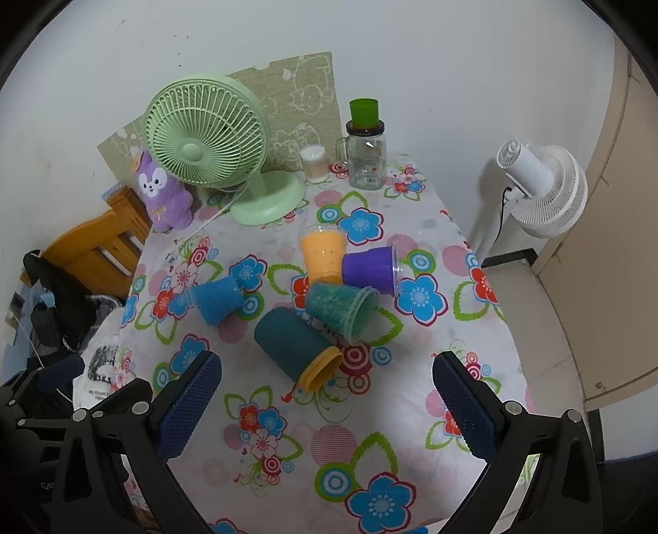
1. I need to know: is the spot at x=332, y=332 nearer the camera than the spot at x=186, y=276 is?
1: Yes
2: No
1
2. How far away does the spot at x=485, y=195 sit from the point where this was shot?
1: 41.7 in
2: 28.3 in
2
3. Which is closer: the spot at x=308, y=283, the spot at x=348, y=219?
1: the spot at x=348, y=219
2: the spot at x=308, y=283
2
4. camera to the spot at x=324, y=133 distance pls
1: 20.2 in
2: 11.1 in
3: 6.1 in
1
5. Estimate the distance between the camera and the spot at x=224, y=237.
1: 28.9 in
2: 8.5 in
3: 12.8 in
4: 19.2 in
4
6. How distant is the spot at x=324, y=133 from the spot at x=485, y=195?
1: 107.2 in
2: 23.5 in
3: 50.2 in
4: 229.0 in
2
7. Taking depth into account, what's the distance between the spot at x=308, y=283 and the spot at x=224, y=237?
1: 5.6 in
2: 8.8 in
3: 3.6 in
2
